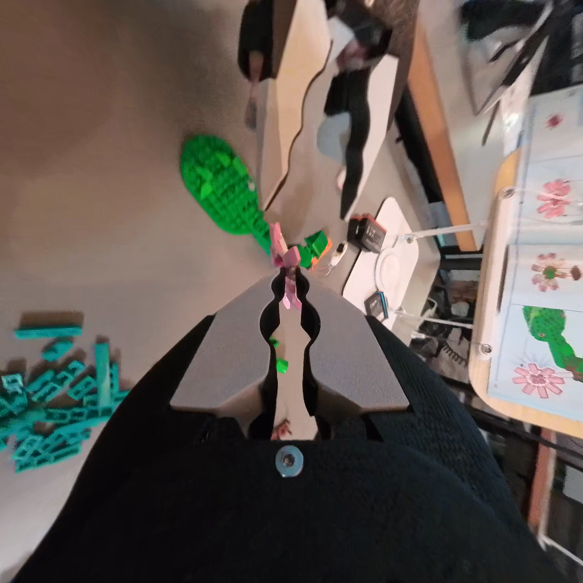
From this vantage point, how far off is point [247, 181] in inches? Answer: 9.7 in.
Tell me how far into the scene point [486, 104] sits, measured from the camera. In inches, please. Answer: 17.2 in.
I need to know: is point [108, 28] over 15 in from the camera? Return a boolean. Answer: False
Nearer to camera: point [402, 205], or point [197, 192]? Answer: Point [197, 192].
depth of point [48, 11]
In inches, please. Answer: 6.2 in.
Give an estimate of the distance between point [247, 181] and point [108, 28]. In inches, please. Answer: 5.4 in.
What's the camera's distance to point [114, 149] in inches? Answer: 7.3 in.
